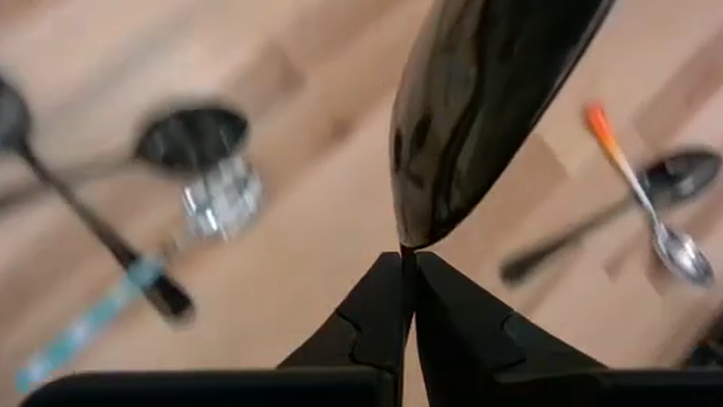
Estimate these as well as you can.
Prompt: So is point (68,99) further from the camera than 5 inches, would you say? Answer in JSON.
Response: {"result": true}

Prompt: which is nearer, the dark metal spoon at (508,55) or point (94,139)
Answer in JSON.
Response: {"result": "dark metal spoon at (508,55)"}

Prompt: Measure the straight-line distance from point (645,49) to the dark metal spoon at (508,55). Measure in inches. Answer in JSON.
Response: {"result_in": 15.7}

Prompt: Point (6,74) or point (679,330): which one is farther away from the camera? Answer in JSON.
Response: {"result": "point (679,330)"}

